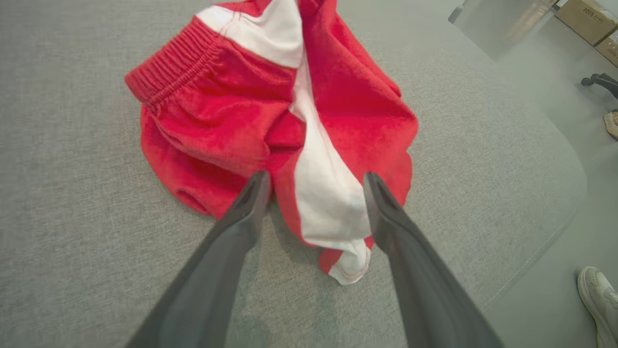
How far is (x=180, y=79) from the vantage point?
0.112 meters

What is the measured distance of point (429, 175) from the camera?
0.226 metres

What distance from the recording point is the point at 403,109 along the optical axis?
0.464 feet

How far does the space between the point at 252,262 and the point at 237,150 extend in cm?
7.4

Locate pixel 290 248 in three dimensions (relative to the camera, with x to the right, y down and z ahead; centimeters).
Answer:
(-1.2, 5.6, 15.9)

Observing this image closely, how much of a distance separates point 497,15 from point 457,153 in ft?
8.625

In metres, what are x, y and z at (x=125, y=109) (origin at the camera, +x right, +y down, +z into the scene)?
(-0.136, -0.042, 0.171)

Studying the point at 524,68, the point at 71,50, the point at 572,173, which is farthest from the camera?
the point at 524,68

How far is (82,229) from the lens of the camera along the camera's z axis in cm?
13.0

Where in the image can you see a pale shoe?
(598,299)

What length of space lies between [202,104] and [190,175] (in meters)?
0.047

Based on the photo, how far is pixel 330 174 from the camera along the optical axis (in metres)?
0.120

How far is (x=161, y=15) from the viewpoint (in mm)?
239

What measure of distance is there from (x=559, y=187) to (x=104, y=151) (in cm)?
49.7

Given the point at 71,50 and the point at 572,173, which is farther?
the point at 572,173

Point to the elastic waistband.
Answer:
[169, 63]

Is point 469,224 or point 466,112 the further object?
point 466,112

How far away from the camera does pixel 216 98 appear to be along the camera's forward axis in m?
0.125

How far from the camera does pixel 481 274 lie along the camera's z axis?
20.6 cm
